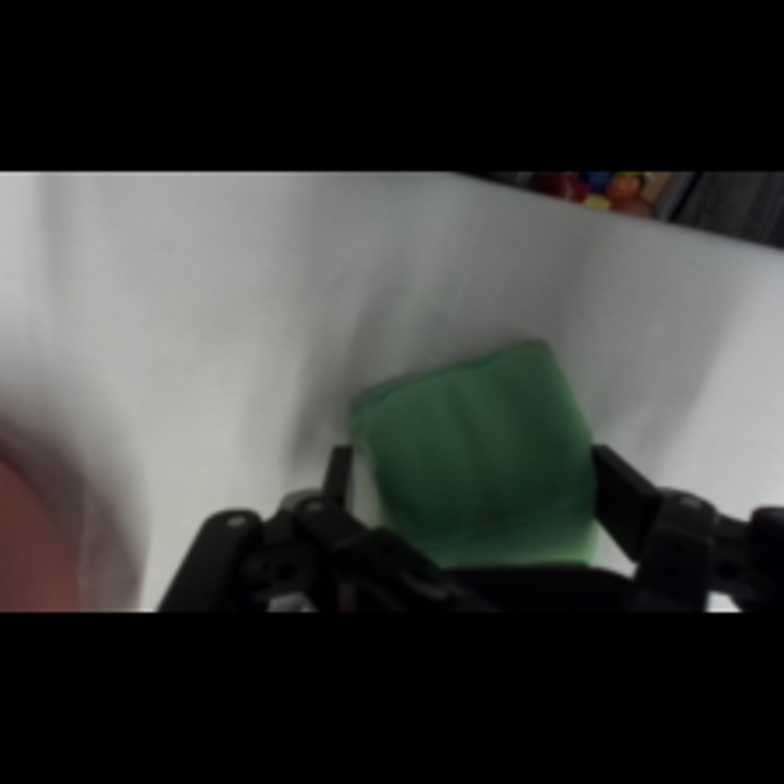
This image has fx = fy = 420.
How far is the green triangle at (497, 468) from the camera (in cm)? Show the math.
True size ≈ 7.3 cm
Edges: (383, 501), (592, 441)
Apparent size = √((592 − 383)² + (501 − 441)²) = 217 px
Depth = focal length × true size / apparent size = 420 × 7.3 / 217 = 14.1 cm
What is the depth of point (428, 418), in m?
0.15
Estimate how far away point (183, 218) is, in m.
0.15
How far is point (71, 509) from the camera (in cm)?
17.4
